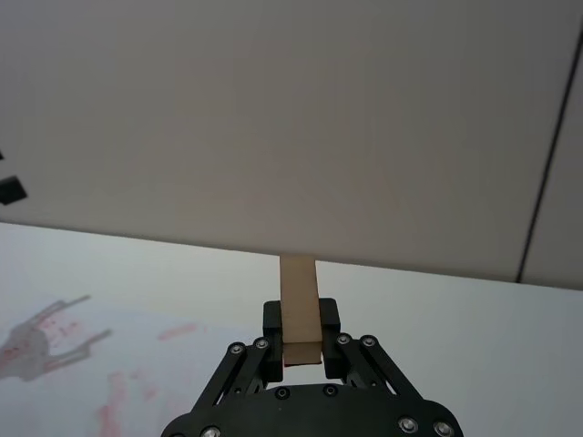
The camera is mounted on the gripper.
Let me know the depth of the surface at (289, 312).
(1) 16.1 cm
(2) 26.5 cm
(1)
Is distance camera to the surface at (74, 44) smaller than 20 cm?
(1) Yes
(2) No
(2)
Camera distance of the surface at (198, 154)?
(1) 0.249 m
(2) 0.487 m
(2)
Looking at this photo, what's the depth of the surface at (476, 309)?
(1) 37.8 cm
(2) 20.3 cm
(1)
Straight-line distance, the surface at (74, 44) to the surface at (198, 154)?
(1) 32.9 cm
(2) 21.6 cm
(2)
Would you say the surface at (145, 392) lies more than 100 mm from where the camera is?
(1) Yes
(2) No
(1)
